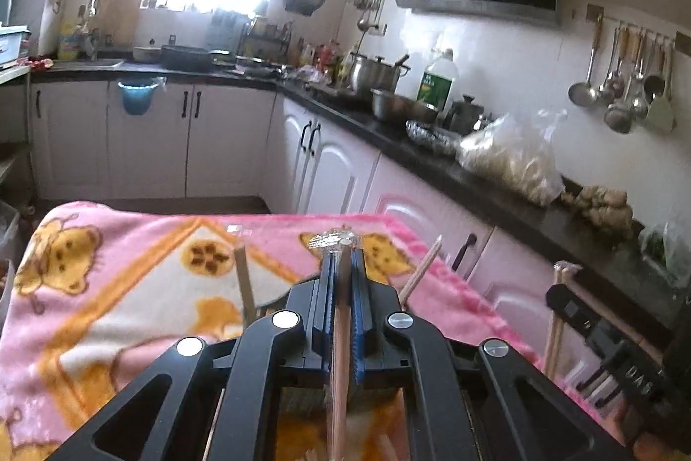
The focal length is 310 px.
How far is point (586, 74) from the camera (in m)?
0.748
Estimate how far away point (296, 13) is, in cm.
178.0
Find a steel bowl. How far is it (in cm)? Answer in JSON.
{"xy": [392, 109], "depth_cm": 98.8}
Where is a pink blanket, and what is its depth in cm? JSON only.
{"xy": [108, 287], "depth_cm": 32.9}
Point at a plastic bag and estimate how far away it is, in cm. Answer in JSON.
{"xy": [511, 152], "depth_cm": 61.7}
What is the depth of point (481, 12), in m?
1.035
